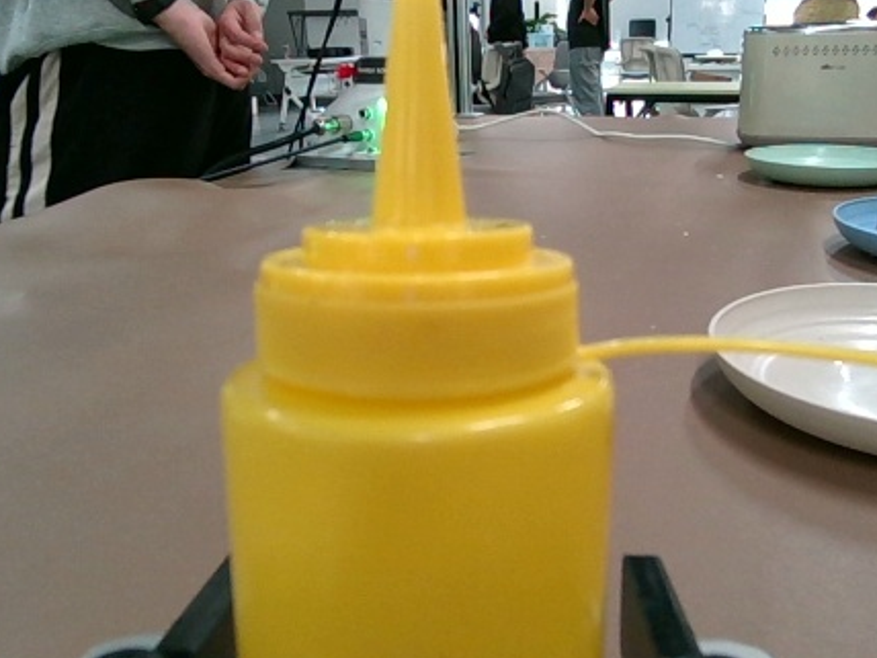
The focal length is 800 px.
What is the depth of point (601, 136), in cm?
139.7
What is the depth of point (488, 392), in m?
0.103
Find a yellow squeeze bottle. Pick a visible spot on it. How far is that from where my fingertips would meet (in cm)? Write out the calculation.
Where the fingertips would meet: at (450, 585), depth ≈ 16.4 cm
Yellow squeeze bottle: at (419, 417), depth ≈ 10.1 cm
Ahead = object depth - fingertip depth = 10.1 - 16.4 = -6.3 cm
Right of the fingertips ≈ 0.0 cm
Down from the fingertips ≈ -4.4 cm
Distance = √(ahead² + right² + down²) = √((-6.3)² + 0.0² + (-4.4)²) = 7.7 cm
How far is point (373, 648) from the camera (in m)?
0.105
